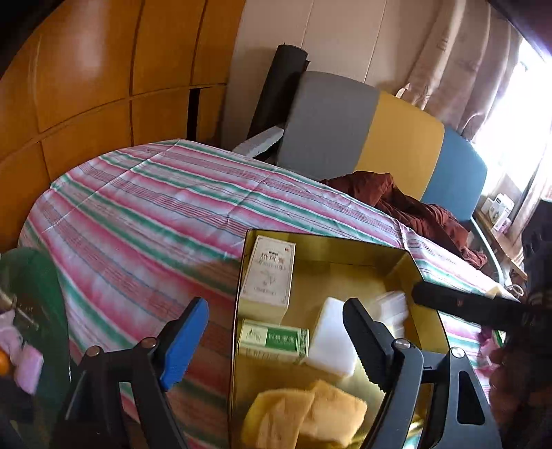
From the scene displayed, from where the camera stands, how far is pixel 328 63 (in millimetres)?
829

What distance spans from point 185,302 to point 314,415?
0.624 ft

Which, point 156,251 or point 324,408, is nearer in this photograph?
point 324,408

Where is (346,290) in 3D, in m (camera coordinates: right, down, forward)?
(0.105, 0.072, 0.292)

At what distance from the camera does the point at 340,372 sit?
18.8 cm

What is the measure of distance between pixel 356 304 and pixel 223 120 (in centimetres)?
143.8

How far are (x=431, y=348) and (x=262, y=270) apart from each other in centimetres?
26.6

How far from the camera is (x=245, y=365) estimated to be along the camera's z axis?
0.196m

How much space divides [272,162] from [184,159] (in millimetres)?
578

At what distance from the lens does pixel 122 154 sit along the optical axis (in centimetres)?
47.8

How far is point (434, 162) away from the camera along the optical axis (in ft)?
2.434

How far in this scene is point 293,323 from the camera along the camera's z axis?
0.243 m

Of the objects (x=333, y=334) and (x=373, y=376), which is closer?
(x=373, y=376)

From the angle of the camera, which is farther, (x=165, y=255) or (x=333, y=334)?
(x=165, y=255)

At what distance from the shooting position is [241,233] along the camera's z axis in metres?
0.342

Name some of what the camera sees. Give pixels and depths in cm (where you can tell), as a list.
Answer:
- tan carton (269, 276): 22.7 cm
- green container (31, 311)
- green-and-white carton (274, 340): 19.3 cm
- white block (333, 340): 21.3 cm
- gold box (402, 257): 31.4 cm
- dark red cloth (407, 204): 56.8 cm

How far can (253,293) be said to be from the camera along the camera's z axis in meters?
0.208

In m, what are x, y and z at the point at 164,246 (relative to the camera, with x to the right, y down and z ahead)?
(-0.166, 0.008, 0.289)
